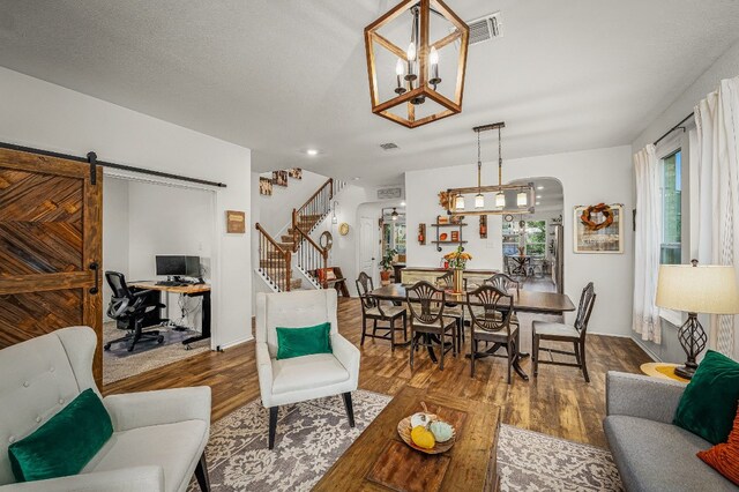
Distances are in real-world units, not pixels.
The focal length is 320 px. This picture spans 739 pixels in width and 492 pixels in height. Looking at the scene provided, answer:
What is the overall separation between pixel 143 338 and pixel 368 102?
15.0 feet

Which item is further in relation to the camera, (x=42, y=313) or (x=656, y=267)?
(x=656, y=267)

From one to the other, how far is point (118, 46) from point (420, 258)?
17.3 ft

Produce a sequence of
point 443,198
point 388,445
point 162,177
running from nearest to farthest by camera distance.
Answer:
point 388,445, point 162,177, point 443,198

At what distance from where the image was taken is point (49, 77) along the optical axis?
9.15 ft

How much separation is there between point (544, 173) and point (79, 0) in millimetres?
5794

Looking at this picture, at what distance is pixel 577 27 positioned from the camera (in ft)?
7.00

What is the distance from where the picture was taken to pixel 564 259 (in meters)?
5.30

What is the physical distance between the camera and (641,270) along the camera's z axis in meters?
4.05

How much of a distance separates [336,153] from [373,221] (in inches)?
184

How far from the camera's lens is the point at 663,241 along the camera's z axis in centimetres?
386

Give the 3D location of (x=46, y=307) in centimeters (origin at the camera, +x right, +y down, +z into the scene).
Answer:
(-277, 53, 273)

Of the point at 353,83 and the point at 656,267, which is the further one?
the point at 656,267

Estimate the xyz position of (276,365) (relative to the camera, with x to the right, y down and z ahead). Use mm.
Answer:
(-757, 973, 2592)

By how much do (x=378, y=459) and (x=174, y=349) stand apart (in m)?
4.12

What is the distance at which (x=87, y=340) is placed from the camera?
179 cm

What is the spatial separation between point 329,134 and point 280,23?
7.05ft

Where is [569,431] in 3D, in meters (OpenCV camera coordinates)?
(1.53, 1.42, 2.44)

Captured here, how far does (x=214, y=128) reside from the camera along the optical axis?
4004mm

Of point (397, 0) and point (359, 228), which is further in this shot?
point (359, 228)

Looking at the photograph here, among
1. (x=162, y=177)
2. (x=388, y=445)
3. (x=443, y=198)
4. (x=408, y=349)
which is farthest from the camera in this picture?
(x=443, y=198)

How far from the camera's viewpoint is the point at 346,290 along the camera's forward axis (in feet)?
29.1

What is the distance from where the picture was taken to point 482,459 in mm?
1475
